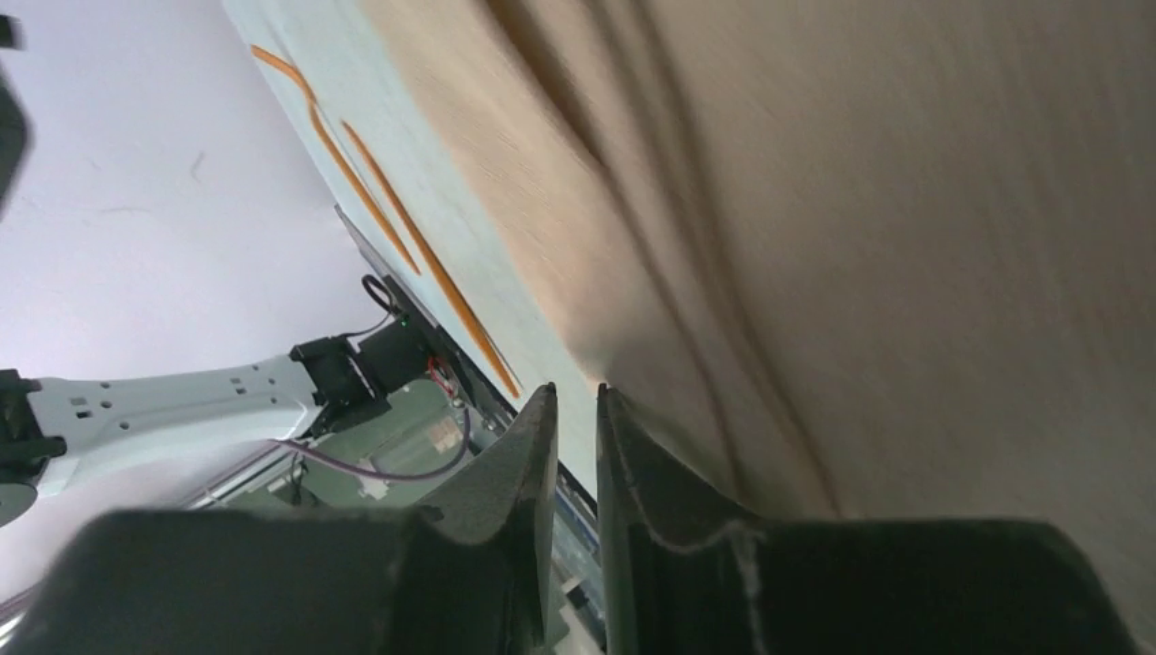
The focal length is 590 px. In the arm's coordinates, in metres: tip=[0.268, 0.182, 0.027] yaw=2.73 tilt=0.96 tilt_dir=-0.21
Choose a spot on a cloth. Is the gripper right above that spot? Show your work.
Cloth: at (886, 206)
Where the gripper would land: (605, 375)
Offset right in the picture ≈ 0.033 m
Offset up in the picture ≈ 0.089 m
Picture right, in the arm's axes = (cos(yaw), sin(yaw)) = (cos(2.73), sin(2.73)) = (-0.916, 0.400)
Picture up, in the arm's axes = (-sin(yaw), cos(yaw)) = (-0.400, -0.916)
Move = offset right · picture right + offset up · picture up = 0.033 · (-0.916, 0.400) + 0.089 · (-0.400, -0.916) = (-0.066, -0.068) m
New position = tip + move = (0.268, 0.182) + (-0.066, -0.068) = (0.202, 0.114) m
Distance to move = √((-0.066)² + (-0.068)²) = 0.095 m
Lined up (within 0.02 m)? 0.095 ≥ 0.02, so no
